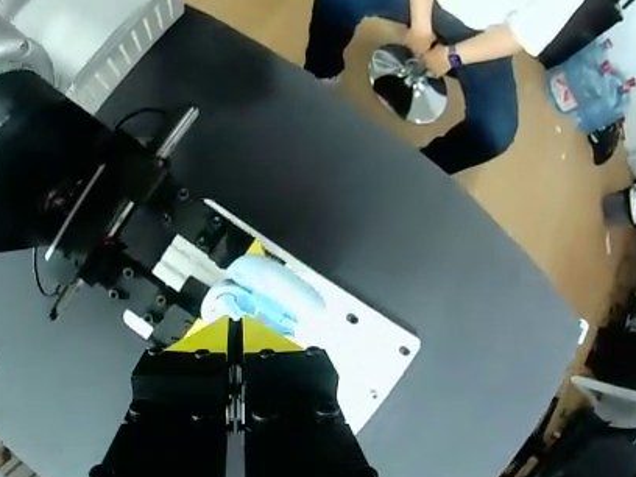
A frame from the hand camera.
Query: From the point at (226, 158), how far is the point at (465, 293) (millimeters)?
Result: Around 335 millimeters.
Query: Compute the depth of the point at (197, 186) in camera coordinates. I need it in millimeters.
Result: 326 millimeters, roughly.
Query: How far are the point at (342, 329) and the point at (396, 108) from each other (millimeters)?
Result: ~1116 millimeters
Query: How far does the point at (261, 208) lie from the point of view of this shot (millimeters)?
Result: Depth: 340 millimeters.
Query: What is the distance between the camera and the point at (465, 293) (millimeters)?
Result: The depth is 394 millimeters.
Query: What is the distance between the camera and the point at (396, 108) (millimeters)?
Result: Its depth is about 1234 millimeters.
